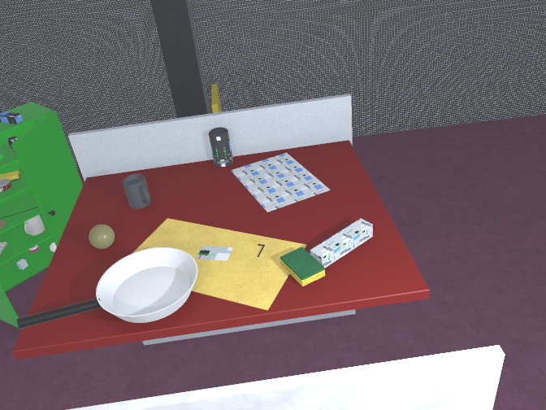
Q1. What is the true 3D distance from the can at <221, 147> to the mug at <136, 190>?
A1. I get 0.32 meters.

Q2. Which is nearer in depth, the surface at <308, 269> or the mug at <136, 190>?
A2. Should be the surface at <308, 269>.

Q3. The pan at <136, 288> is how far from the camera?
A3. 1.21 meters from the camera.

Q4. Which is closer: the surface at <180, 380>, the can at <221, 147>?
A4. Going with the can at <221, 147>.

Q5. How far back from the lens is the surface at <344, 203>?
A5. About 1.43 meters from the camera.

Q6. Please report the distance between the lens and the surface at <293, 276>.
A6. That's 1.18 meters.

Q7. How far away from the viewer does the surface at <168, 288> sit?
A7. The depth is 1.20 meters.

